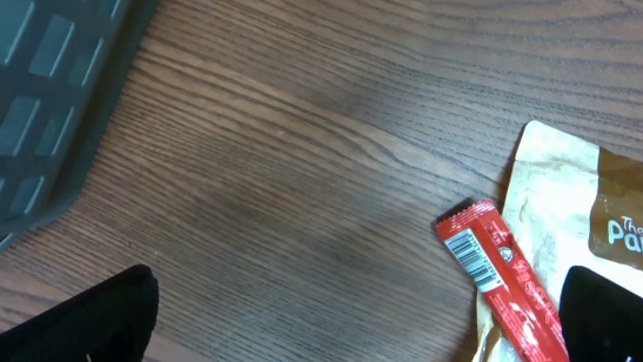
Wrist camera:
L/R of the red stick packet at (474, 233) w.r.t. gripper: Right
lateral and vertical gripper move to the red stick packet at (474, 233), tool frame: Right 6.5 cm; down 5.7 cm
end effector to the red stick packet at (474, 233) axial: 9.5 cm
